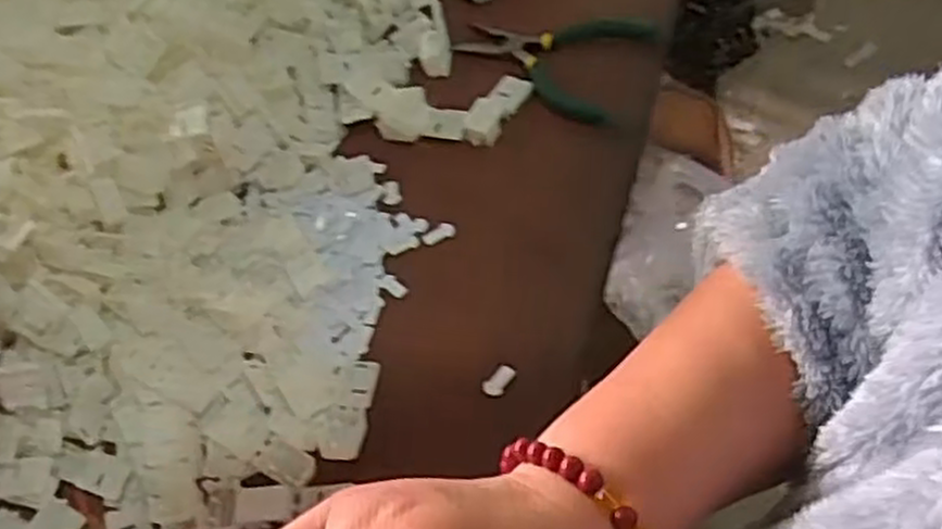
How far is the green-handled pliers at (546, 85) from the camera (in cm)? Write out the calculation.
Opposite edges: (452, 44), (660, 44)
True size across the view ~ 12.9 cm
Size in the image = 660 - 452 = 208 px
Focal length ~ 850 px
Distance from the camera = focal length * true size / size in the image = 850 * 12.9 / 208 = 52.7 cm
